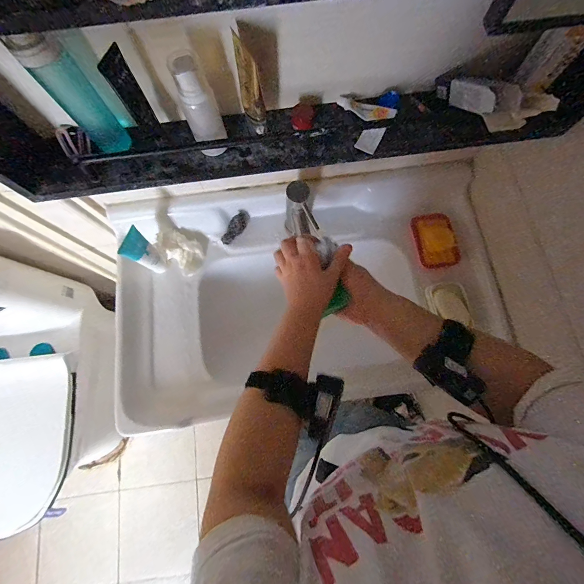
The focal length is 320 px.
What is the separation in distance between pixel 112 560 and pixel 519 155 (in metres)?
1.89

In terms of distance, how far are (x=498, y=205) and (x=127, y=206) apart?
0.80 metres

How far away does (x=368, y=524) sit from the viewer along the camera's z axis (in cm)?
25.8

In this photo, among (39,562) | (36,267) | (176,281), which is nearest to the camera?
(176,281)

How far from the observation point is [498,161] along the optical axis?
618 millimetres

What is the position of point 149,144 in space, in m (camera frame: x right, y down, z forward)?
(-0.200, -0.209, 0.433)

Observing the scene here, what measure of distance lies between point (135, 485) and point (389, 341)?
1.46 m

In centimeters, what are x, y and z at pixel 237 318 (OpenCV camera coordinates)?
(-12.7, 5.9, 75.2)

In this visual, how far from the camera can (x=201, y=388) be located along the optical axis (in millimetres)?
707

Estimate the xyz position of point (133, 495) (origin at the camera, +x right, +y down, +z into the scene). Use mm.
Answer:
(-660, 835, 1392)

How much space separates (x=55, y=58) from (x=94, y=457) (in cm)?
148.1

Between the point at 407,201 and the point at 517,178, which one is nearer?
the point at 517,178

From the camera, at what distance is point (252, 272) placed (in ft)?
2.49

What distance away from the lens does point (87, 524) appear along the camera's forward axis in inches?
52.72

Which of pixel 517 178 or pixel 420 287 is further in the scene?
pixel 420 287

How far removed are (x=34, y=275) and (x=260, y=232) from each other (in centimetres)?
67.1

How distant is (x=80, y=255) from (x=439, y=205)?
0.92 metres

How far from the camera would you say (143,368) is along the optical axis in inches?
27.70

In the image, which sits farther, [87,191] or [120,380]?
[120,380]

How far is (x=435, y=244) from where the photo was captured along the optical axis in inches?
28.46

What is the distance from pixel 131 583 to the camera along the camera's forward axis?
52.98 inches

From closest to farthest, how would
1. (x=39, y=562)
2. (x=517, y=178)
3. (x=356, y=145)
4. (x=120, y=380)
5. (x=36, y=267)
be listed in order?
(x=356, y=145), (x=517, y=178), (x=120, y=380), (x=36, y=267), (x=39, y=562)

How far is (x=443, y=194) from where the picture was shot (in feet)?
2.34
